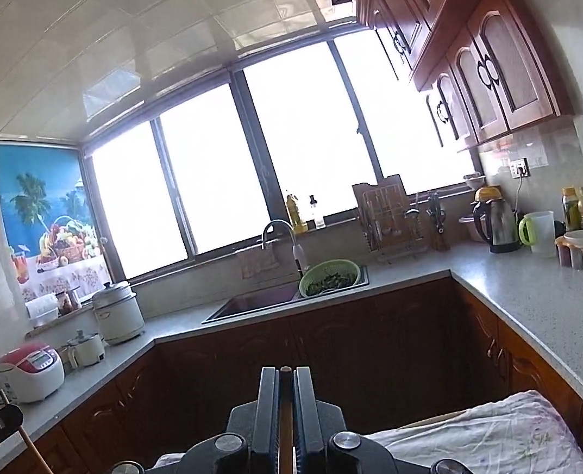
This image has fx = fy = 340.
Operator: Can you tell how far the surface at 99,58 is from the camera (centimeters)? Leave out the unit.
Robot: 140.4
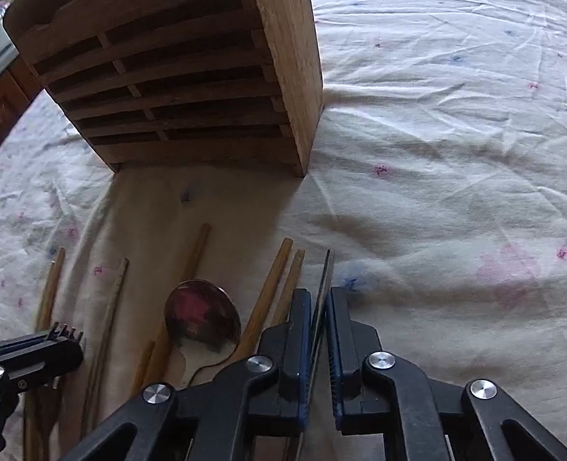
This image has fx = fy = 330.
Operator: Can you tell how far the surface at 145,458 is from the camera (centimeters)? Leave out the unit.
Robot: 5.2
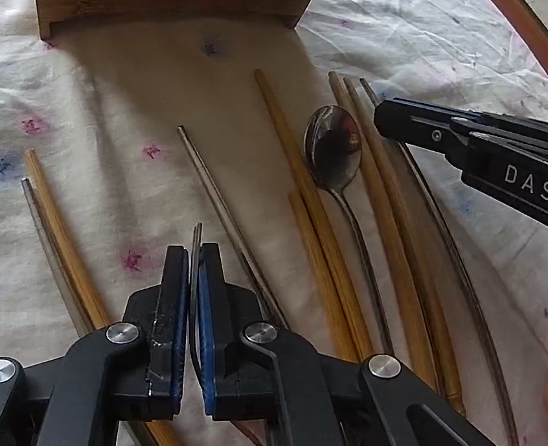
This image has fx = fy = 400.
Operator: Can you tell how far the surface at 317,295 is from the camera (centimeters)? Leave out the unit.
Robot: 15.1
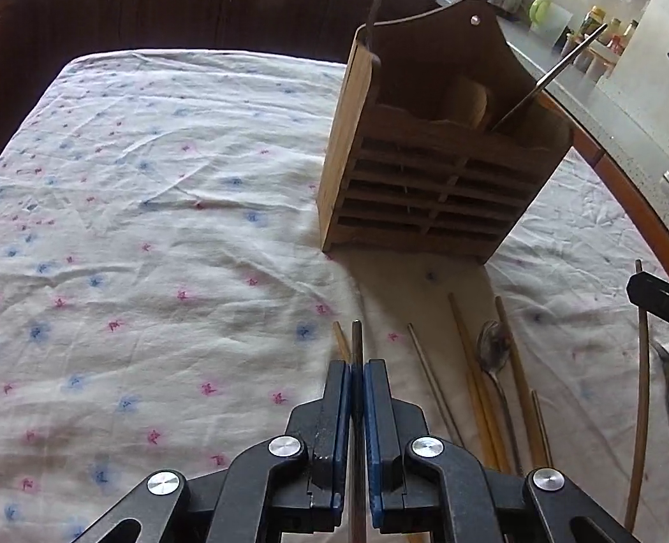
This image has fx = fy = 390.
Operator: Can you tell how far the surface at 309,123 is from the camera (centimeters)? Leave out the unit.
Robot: 38.4
